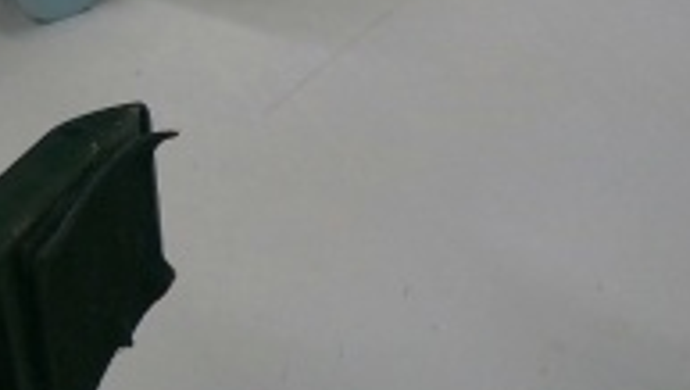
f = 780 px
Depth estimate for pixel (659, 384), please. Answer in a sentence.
In camera coordinates, pixel (659, 384) has a depth of 0.16 meters.
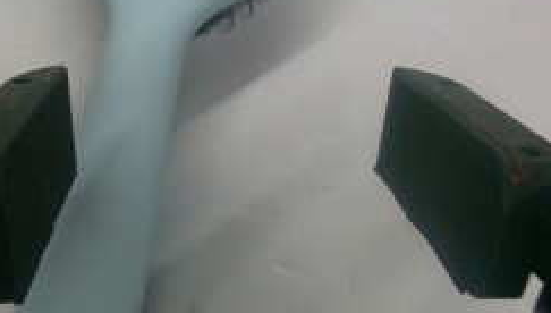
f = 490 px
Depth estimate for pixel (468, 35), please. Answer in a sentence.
In camera coordinates, pixel (468, 35) has a depth of 0.16 meters.
